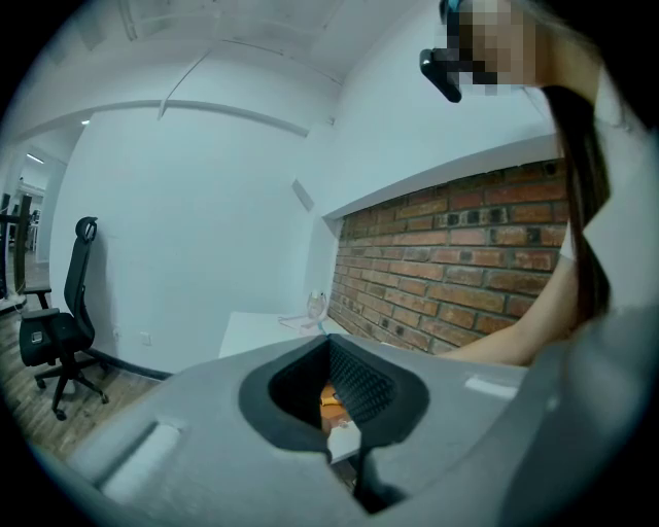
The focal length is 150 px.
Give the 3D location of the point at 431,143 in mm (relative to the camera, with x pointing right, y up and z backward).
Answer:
(302, 351, -343)

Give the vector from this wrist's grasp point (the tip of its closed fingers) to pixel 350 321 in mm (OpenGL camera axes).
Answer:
(107, -272, -703)

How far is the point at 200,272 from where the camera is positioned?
0.820 m

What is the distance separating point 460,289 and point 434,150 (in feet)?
1.349

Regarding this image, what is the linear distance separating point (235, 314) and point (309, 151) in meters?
1.168

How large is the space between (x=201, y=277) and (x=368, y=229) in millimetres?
1060

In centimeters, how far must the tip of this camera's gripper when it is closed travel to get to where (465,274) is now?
46.4

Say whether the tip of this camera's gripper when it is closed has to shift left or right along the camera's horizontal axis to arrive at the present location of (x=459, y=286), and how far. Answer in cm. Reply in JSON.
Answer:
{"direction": "right", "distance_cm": 37.5}

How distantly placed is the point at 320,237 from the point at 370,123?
2.433ft

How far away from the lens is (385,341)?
0.580 metres

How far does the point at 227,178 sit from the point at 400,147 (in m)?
1.029

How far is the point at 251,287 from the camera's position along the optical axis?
3.181ft

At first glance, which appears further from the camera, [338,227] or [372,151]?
[338,227]

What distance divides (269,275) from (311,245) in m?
0.355

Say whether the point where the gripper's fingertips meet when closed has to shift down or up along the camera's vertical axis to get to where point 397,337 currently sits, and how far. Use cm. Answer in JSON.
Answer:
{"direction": "down", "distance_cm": 23.5}

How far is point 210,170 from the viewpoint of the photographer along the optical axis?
0.796m

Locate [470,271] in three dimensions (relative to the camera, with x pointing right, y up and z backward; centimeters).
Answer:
(40.2, -2.6, -35.5)

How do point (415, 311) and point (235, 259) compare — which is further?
point (235, 259)

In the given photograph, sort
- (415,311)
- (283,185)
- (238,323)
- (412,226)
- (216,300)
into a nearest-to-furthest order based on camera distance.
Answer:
(415,311) < (412,226) < (238,323) < (216,300) < (283,185)

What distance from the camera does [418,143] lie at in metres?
0.387

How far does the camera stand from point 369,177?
60.7 centimetres

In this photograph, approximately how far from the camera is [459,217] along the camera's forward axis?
1.301 ft

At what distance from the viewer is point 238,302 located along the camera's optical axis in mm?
931

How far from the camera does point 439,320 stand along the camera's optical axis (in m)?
0.412

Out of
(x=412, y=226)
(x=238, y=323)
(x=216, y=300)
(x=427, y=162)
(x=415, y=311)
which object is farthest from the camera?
(x=216, y=300)

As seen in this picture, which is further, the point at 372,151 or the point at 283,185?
the point at 283,185

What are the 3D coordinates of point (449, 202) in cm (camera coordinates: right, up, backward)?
(40.5, 20.3, -43.0)
